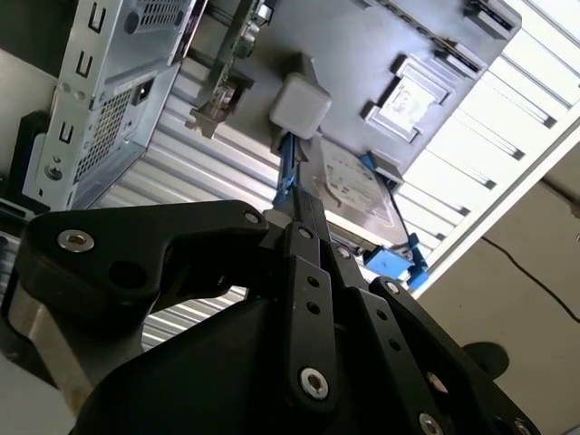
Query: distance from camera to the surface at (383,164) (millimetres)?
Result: around 344 mm
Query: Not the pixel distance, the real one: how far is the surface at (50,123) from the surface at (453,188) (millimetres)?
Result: around 366 mm
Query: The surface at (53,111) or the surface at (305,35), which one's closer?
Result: the surface at (53,111)
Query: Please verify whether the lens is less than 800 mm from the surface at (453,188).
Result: yes
